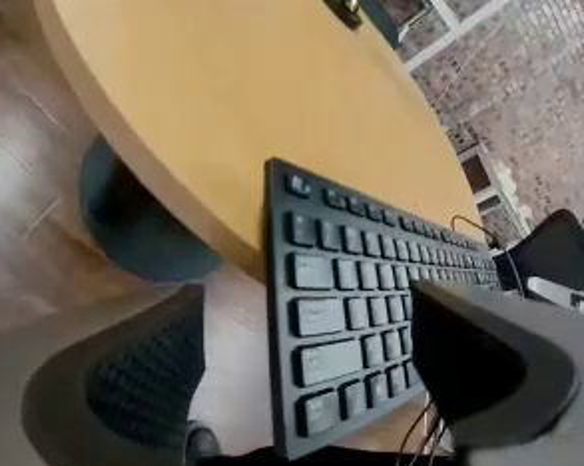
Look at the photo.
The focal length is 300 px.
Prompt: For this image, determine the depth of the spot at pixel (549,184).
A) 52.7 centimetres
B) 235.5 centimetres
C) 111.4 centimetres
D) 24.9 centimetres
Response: B

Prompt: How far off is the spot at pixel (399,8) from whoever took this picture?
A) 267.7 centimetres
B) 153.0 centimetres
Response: B

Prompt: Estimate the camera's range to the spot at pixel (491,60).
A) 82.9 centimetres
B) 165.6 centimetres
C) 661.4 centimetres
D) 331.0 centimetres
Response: B

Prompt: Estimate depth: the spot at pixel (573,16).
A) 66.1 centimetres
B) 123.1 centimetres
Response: B

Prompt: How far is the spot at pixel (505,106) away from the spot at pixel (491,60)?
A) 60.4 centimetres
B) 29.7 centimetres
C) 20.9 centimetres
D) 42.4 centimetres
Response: D

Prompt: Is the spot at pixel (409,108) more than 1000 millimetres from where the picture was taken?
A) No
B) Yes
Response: A

